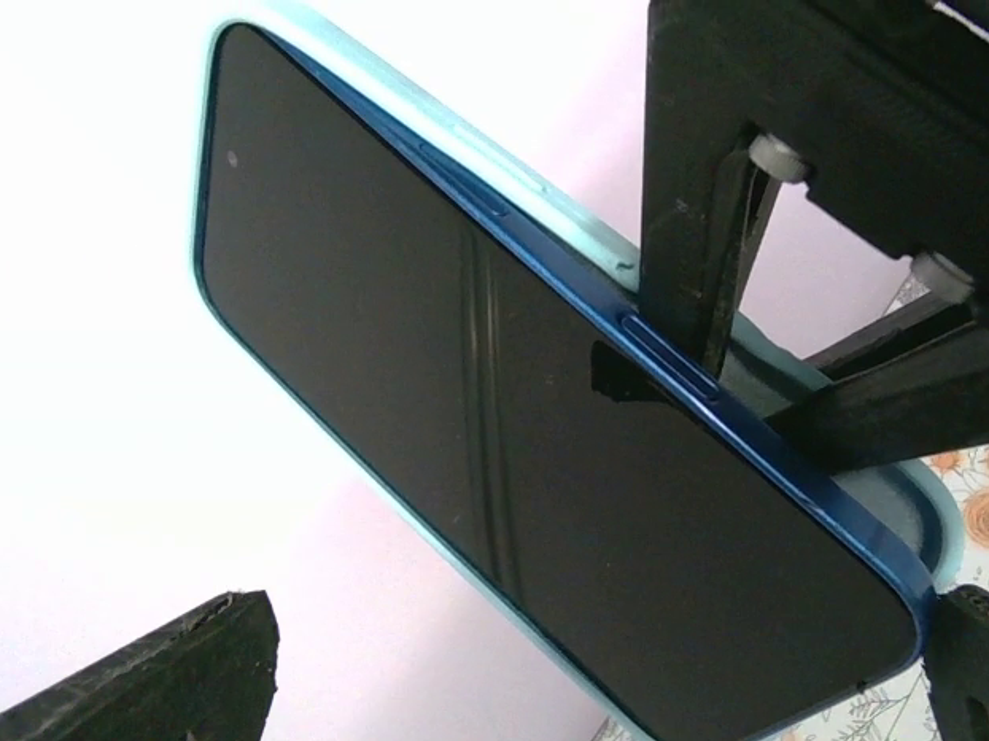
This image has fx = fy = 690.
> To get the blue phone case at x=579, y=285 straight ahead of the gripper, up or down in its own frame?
up
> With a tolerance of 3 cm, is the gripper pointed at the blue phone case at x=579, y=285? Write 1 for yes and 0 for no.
0
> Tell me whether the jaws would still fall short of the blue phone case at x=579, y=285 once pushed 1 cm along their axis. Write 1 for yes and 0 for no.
1
